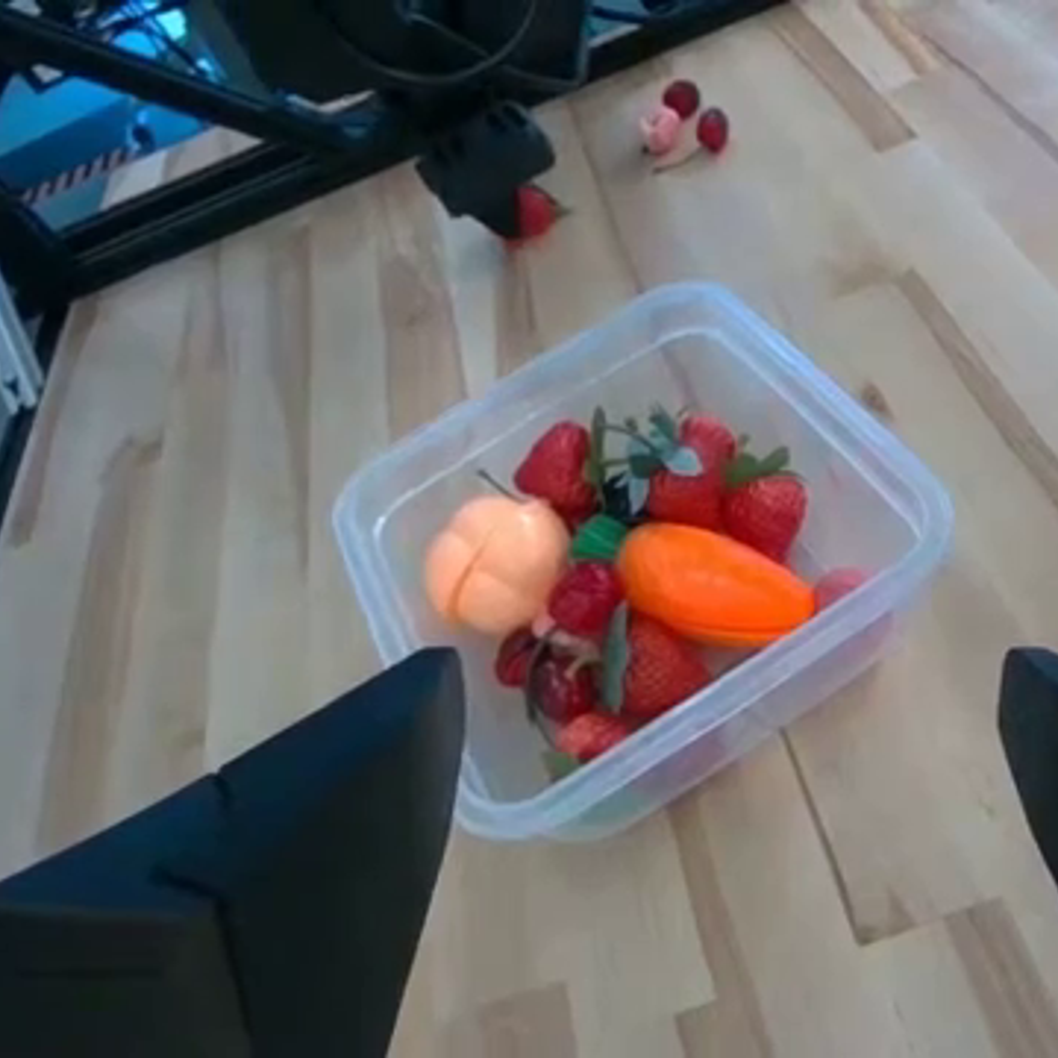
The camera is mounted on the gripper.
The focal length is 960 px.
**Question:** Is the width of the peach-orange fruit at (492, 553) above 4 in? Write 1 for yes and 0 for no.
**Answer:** 0

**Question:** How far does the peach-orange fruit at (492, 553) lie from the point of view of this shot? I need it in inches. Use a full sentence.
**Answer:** The camera is separated from the peach-orange fruit at (492, 553) by 13.4 in.

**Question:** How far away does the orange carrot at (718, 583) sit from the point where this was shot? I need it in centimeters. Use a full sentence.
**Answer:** The orange carrot at (718, 583) is at a depth of 31.8 cm.

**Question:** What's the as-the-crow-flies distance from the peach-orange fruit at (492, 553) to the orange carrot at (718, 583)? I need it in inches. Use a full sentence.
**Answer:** The peach-orange fruit at (492, 553) and the orange carrot at (718, 583) sit about 3.3 in from each other.

